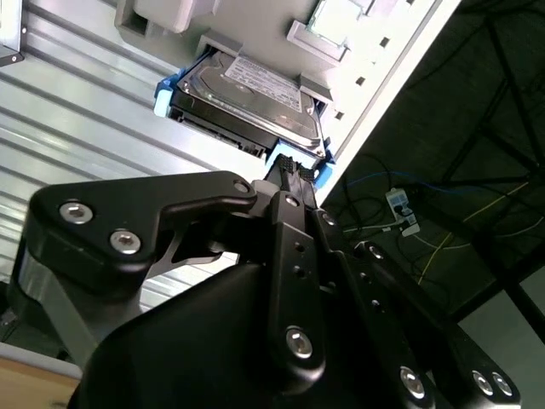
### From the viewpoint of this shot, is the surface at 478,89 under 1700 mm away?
Yes.

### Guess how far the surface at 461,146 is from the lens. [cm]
Its depth is about 122.9 cm.

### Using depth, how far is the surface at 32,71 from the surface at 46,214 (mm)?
I get 368 mm.

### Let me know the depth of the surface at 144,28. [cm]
Its depth is about 28.9 cm.

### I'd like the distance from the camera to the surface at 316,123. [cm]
24.5 cm or so.

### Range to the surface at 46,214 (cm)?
The depth is 6.7 cm.

